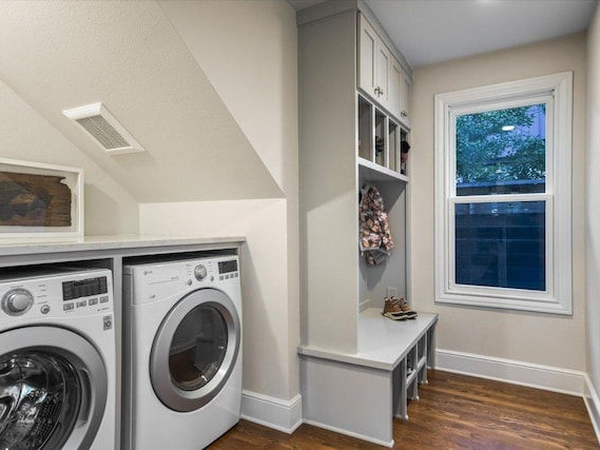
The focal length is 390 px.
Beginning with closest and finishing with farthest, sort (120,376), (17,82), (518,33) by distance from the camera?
(120,376) < (17,82) < (518,33)

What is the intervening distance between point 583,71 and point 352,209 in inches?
73.0

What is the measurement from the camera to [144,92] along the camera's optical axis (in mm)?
1751

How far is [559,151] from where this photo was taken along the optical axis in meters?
2.61

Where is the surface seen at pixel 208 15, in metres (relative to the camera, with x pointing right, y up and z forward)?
(-0.38, 0.87, 1.63)

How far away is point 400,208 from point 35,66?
2468mm

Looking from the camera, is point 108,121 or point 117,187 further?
point 117,187

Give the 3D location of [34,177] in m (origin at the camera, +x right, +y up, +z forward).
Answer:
(-1.40, 0.25, 2.10)

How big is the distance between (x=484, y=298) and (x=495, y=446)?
115cm

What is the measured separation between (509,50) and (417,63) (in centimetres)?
63

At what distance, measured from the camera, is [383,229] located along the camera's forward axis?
2993mm

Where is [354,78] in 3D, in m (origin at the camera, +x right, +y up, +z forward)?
(0.28, 0.76, 2.04)

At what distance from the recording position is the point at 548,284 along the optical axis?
8.85 feet

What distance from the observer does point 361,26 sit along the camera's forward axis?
2.08 metres

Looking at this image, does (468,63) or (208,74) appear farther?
(468,63)

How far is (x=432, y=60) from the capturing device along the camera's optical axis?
9.56 ft

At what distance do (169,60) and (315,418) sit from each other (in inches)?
75.5

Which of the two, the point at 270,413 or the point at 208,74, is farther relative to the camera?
the point at 270,413

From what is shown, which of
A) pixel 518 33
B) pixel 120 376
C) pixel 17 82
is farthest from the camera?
pixel 518 33

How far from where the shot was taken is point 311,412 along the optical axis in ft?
7.14

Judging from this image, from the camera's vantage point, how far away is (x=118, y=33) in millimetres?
1525

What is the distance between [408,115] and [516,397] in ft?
6.88

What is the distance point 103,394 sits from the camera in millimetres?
1422
